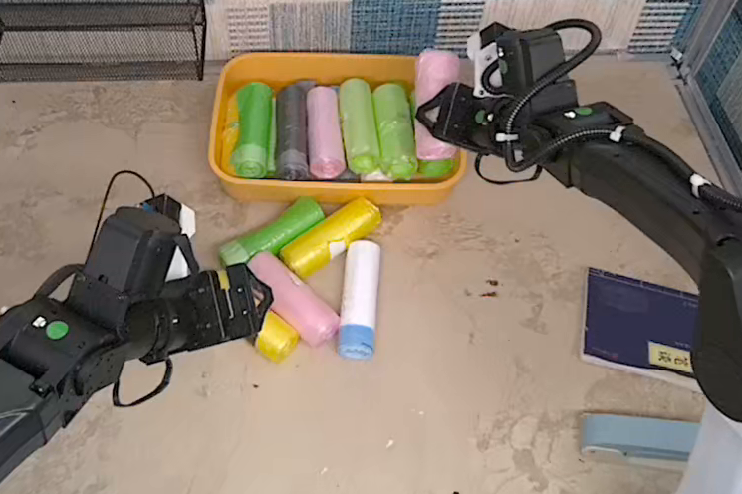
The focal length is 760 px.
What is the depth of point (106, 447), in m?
0.86
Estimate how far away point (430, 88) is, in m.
0.93
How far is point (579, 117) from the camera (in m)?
0.70
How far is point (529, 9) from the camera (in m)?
1.20
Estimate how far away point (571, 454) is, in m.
0.85
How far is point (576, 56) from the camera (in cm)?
74.2
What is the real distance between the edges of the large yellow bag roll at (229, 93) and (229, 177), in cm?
14.5
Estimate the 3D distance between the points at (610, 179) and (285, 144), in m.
0.49
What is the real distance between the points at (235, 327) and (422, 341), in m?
0.32
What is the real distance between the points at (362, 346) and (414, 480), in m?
0.15
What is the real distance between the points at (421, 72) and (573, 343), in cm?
38.2
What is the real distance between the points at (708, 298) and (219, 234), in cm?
65.0
